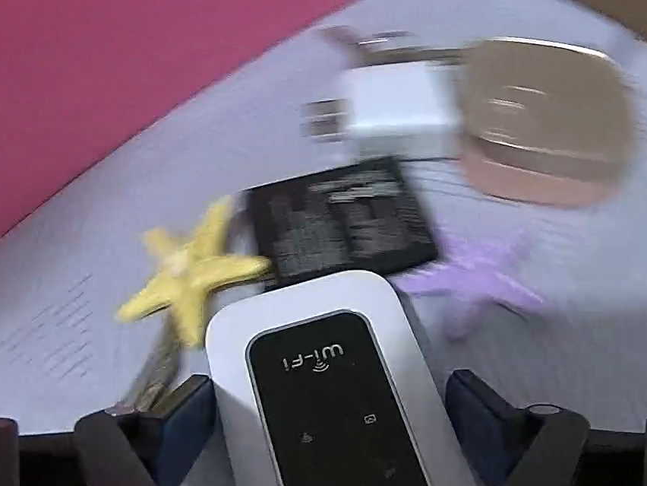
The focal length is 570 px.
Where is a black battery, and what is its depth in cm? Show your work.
Position in the image: (344, 220)
Opposite edges: (255, 248), (423, 207)
Size in the image = √((423 - 255)² + (248 - 207)²) = 173 px
True size ≈ 5.9 cm
Depth = focal length × true size / size in the image = 570 × 5.9 / 173 = 19.4 cm
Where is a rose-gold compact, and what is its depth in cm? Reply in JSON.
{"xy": [549, 117], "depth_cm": 19.1}
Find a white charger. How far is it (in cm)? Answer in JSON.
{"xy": [397, 106], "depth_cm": 20.8}
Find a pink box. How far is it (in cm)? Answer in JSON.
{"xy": [71, 52], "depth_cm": 20.1}
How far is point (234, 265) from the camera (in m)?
0.185
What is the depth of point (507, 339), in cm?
16.9
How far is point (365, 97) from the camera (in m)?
0.212
